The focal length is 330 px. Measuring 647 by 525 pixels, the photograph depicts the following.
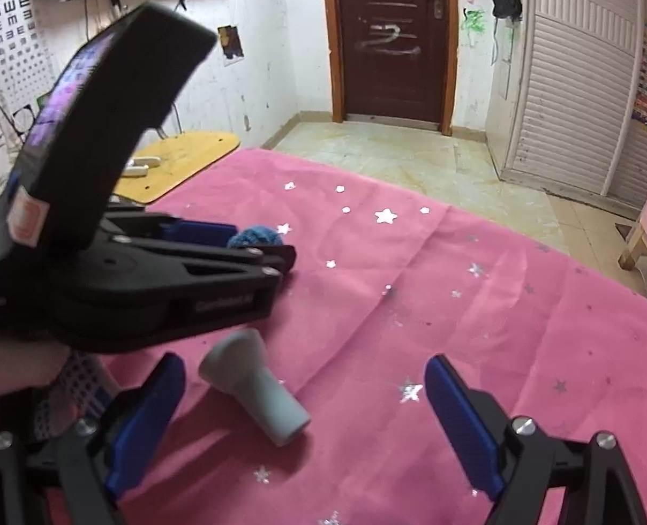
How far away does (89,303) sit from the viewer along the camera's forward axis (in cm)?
6.0

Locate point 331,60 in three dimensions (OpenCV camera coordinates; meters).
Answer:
(0.073, -1.440, 2.031)

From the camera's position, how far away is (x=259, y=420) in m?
0.12

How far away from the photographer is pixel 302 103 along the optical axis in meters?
2.35

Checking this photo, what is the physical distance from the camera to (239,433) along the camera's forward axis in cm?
12.8

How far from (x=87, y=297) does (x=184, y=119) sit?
1.41 m

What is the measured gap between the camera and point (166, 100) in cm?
7.7

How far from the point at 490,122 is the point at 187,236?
2.29m

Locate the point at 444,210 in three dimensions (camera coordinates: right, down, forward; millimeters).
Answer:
(93, -40, 239)

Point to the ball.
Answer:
(254, 237)

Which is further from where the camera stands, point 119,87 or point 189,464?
point 189,464

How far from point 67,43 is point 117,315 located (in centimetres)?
107.5

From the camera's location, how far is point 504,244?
210 mm

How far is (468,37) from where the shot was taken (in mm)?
1645

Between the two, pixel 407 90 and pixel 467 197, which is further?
pixel 407 90

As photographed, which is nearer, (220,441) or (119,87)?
(119,87)

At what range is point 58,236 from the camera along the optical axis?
6.4 centimetres

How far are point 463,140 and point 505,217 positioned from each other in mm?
917
